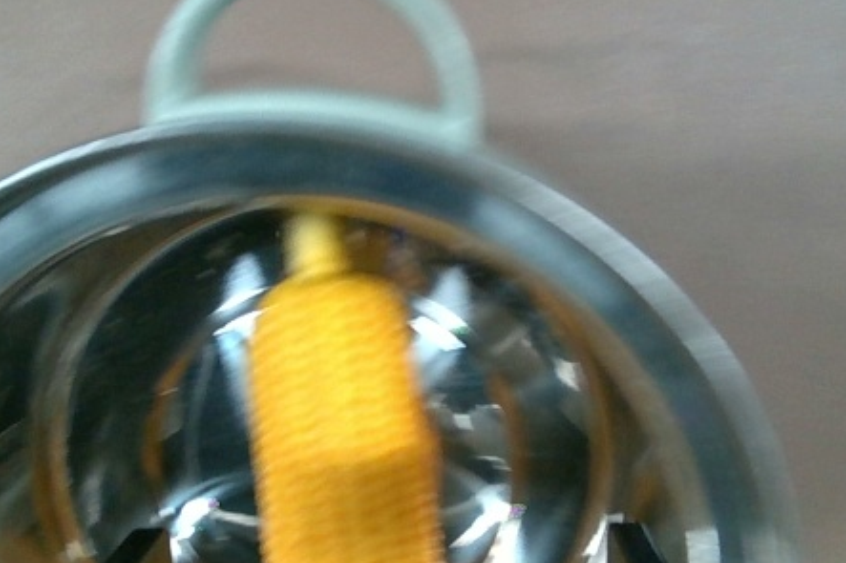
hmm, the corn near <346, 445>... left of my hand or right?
Should be left.
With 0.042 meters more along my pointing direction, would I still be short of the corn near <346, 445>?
No
